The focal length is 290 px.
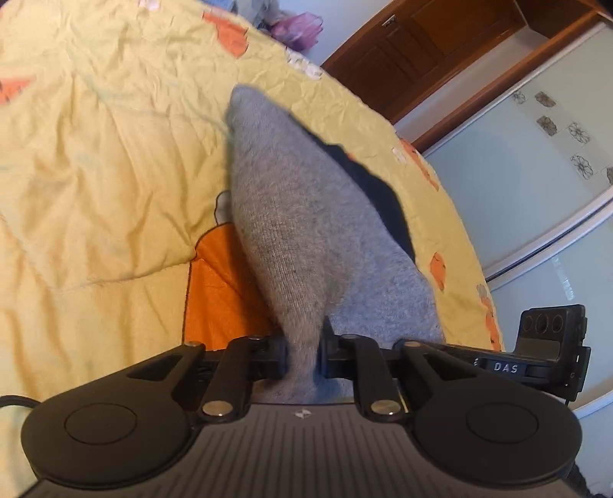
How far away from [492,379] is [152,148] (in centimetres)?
23.0

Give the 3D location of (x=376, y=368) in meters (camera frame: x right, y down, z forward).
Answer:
(0.022, 0.034, 0.079)

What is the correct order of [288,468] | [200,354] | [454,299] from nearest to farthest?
[288,468] < [200,354] < [454,299]

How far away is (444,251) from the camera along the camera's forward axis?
1.636 ft

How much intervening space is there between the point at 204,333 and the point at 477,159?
142.8 centimetres

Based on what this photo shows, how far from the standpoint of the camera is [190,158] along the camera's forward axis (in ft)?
0.658

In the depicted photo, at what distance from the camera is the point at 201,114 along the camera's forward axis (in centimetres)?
23.4

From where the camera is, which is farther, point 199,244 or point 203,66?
point 203,66

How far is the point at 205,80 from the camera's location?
0.266m

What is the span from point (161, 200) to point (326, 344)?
0.137 m

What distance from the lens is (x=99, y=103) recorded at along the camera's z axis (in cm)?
15.8

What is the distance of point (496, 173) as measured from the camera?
3.389 ft

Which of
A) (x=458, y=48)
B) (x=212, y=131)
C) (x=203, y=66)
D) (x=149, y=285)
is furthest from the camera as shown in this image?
(x=458, y=48)

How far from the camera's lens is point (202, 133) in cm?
22.3

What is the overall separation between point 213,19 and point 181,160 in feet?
1.207

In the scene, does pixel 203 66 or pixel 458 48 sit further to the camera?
pixel 458 48

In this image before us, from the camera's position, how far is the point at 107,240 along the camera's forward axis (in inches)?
5.24

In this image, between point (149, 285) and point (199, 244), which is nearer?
point (149, 285)

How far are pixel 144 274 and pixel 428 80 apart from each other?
2.757 meters

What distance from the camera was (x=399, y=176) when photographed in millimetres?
527

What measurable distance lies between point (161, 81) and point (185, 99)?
3.4 centimetres

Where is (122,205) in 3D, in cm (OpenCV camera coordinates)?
(-10.8, -3.0, 14.8)

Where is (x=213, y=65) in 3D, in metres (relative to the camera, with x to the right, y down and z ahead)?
(-0.109, -0.236, 0.290)
